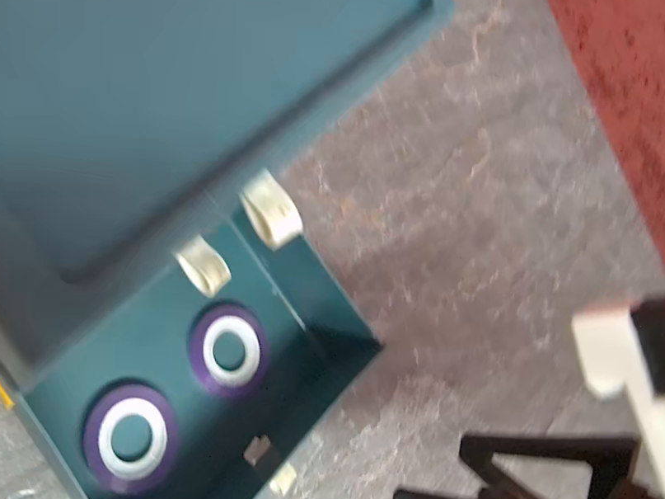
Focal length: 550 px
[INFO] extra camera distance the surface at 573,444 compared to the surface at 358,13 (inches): 4.8
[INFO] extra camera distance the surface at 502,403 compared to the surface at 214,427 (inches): 5.3
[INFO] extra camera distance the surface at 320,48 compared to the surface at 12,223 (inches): 2.6
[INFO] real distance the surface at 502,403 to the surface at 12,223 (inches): 17.2
